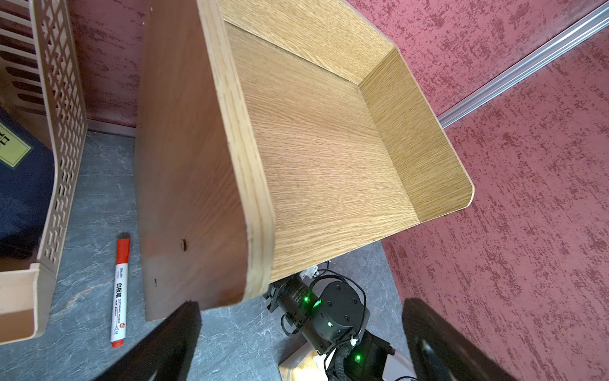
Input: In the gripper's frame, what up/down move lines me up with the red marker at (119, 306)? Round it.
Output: down 0.20 m
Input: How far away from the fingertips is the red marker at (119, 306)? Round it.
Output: 0.37 m
